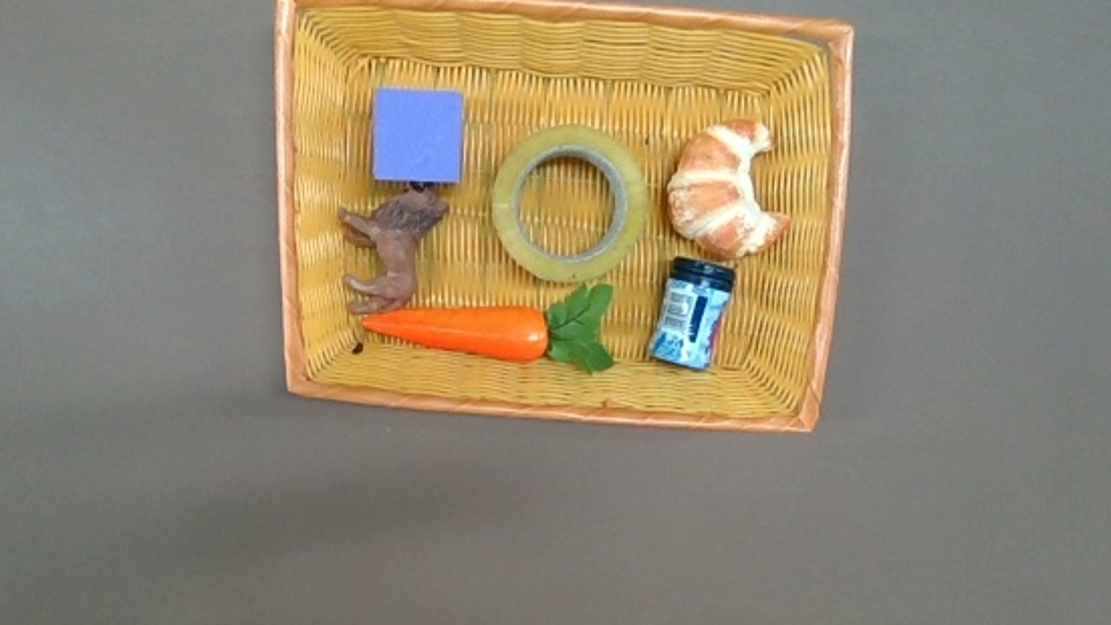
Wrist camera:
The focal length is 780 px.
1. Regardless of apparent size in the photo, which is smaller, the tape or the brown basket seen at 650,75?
tape
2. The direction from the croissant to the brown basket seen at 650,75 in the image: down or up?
up
